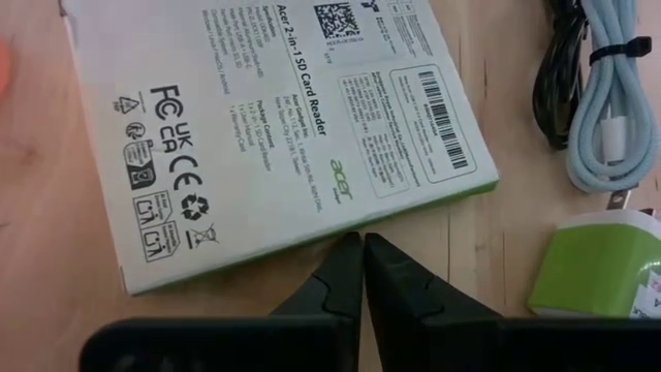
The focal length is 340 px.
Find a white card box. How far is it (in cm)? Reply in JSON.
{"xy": [280, 124], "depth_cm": 10.0}
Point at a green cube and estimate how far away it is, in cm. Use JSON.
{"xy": [599, 273], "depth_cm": 10.1}
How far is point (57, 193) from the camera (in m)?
0.090
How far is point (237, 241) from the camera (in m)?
0.090
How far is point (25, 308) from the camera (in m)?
0.083
